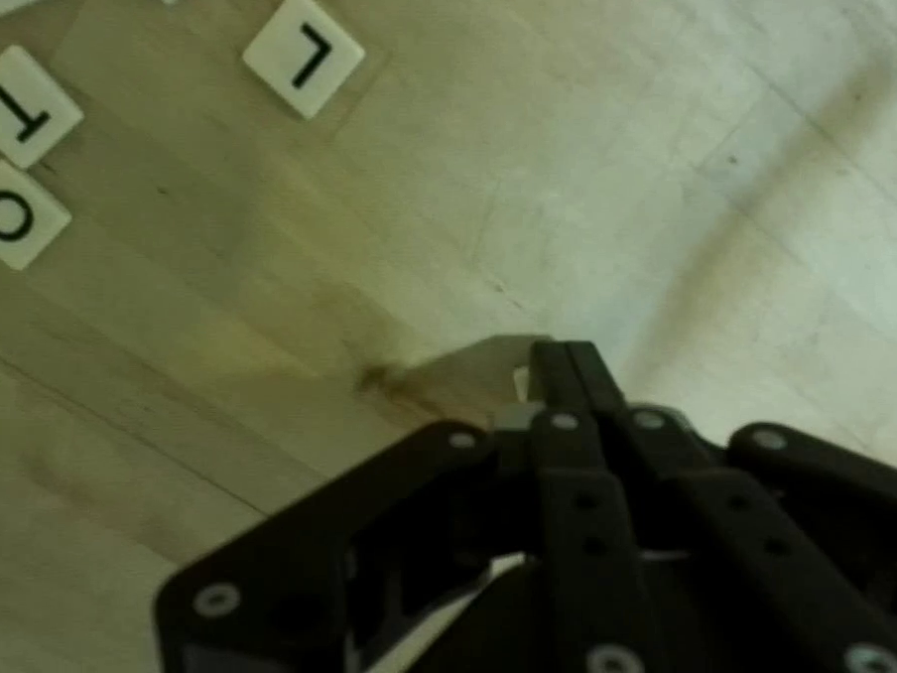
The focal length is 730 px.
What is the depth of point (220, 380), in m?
0.181
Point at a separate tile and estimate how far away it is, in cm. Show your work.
Location: (306, 54)
Opposite edges: (268, 22), (339, 85)
Span in pixels = √((339 − 268)² + (85 − 22)²) = 95 px
True span ≈ 1.9 cm
Distance from the camera = focal length × true span ÷ span in pixels = 730 × 1.9 ÷ 95 = 14.6 cm
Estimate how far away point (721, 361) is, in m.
0.182
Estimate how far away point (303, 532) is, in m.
0.097
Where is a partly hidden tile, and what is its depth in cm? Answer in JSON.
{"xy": [14, 217], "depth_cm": 16.1}
